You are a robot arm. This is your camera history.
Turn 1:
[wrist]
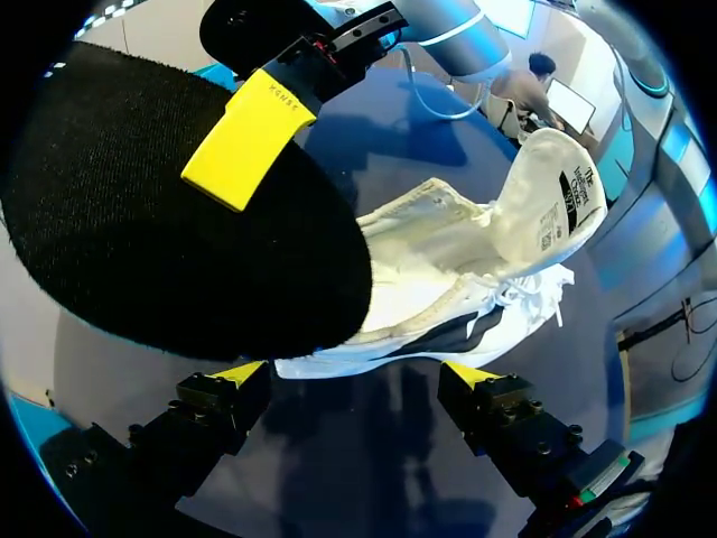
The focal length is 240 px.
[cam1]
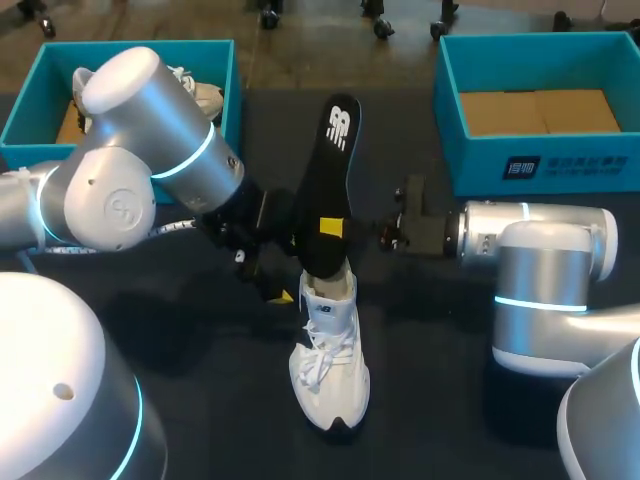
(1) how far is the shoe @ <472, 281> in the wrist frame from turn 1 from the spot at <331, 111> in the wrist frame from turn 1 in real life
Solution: 45.3 centimetres.
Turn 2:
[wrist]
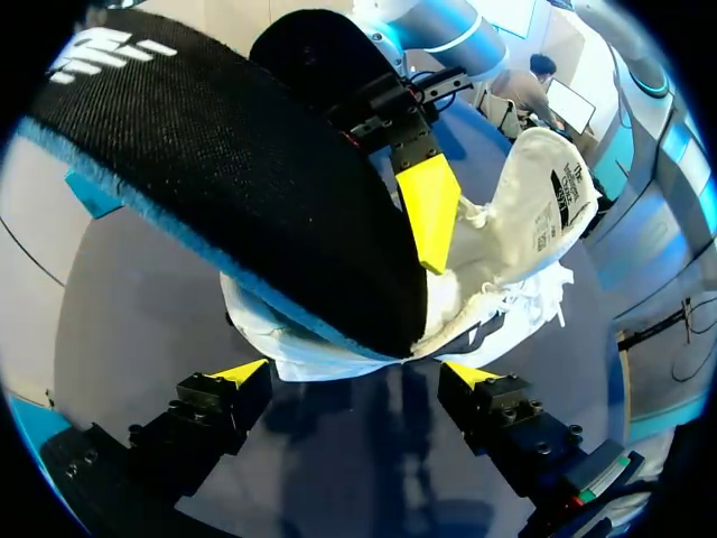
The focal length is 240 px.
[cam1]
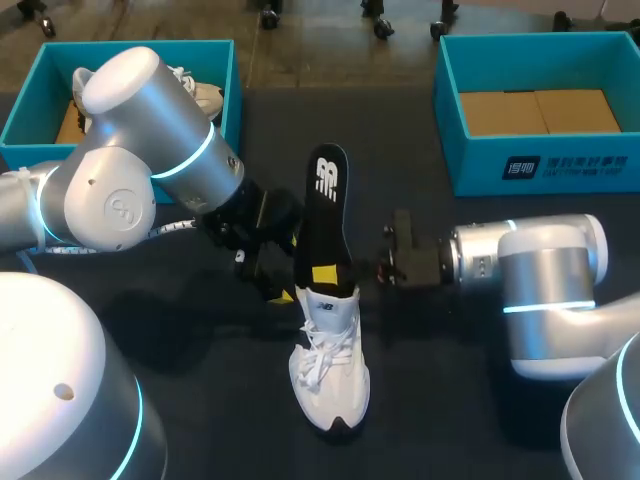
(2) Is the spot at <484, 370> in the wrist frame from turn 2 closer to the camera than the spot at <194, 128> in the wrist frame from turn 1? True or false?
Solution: False.
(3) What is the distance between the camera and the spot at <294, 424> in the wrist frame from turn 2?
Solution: 15.6 centimetres.
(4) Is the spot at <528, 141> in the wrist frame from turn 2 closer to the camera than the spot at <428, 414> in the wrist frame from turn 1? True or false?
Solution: True.
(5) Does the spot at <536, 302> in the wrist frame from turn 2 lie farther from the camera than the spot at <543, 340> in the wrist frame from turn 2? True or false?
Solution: False.
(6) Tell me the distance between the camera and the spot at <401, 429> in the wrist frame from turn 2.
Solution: 15.7 centimetres.
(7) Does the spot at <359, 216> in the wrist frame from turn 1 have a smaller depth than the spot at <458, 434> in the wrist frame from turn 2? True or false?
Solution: False.
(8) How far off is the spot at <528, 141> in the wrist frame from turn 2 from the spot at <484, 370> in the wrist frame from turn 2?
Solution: 18.6 centimetres.
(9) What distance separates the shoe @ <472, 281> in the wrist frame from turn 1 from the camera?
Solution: 9.4 centimetres.
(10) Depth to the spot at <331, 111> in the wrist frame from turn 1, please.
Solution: 39.0 centimetres.
